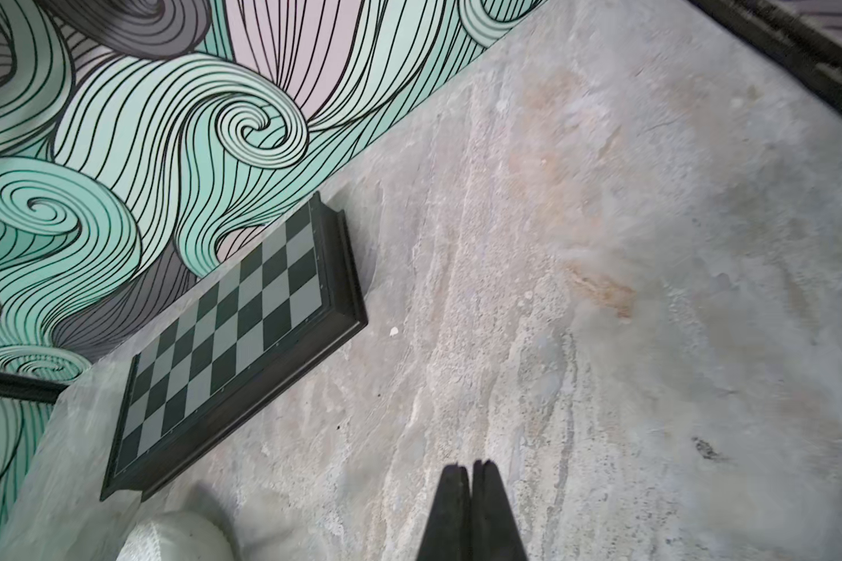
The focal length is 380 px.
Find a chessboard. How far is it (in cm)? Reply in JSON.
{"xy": [280, 309], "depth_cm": 35.6}
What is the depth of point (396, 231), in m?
0.364
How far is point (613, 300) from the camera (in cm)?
23.5
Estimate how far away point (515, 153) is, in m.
0.323
